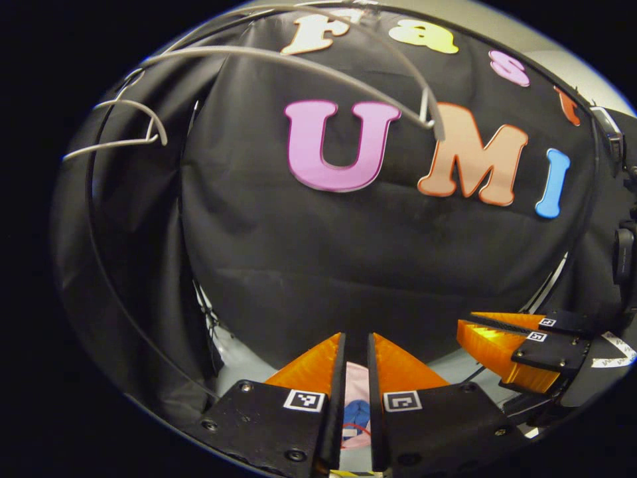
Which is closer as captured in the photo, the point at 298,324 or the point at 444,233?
the point at 444,233

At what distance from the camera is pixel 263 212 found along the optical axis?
1.926ft

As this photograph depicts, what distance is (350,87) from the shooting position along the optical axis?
1.364 ft

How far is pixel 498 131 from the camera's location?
0.329m

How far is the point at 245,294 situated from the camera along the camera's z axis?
2.166 ft

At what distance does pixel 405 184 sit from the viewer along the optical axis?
19.20 inches

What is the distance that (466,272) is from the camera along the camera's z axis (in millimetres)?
526

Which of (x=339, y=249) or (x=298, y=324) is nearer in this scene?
(x=339, y=249)

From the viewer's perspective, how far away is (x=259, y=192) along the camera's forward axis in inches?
22.61

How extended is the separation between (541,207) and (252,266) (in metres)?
0.936

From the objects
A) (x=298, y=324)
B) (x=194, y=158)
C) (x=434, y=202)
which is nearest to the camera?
(x=434, y=202)

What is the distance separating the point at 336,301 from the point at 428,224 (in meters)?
0.379

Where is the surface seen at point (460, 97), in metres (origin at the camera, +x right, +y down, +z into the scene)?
(0.325, -0.419, 0.328)

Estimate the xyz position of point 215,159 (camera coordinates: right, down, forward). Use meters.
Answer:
(-0.325, -0.271, 0.555)

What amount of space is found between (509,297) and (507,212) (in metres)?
0.336

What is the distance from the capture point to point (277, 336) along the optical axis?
0.722m

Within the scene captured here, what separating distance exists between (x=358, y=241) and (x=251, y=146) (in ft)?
1.429
